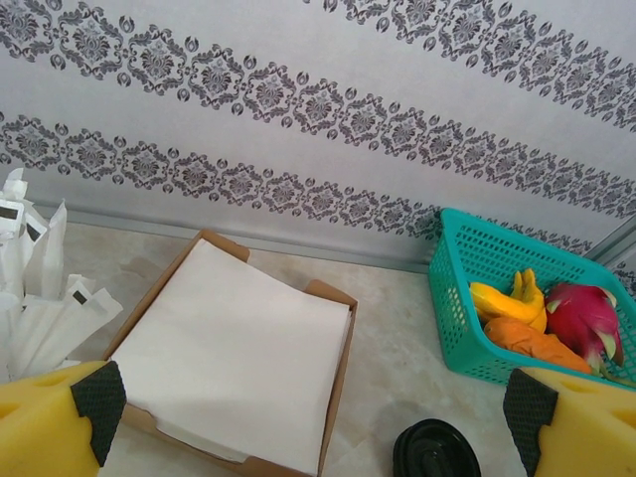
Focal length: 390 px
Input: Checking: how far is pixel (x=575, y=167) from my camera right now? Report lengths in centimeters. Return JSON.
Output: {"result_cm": 58.9}
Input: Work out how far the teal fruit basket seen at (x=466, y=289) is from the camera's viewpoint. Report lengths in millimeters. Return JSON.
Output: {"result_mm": 487}
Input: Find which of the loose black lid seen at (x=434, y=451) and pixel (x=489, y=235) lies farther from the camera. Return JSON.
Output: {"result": "pixel (x=489, y=235)"}
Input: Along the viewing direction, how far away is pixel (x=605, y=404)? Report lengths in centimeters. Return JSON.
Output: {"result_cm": 7.2}
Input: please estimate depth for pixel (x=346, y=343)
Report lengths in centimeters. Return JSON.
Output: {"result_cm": 43.2}
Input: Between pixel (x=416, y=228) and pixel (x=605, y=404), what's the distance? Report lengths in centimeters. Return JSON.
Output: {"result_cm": 57.9}
